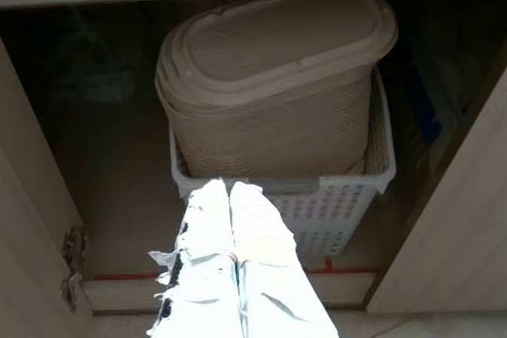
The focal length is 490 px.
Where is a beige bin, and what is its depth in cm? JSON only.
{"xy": [268, 60], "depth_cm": 47.5}
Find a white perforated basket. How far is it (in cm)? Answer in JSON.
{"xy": [322, 204], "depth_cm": 58.9}
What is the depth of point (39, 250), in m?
0.516
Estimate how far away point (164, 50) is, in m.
0.525
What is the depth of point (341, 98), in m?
0.516
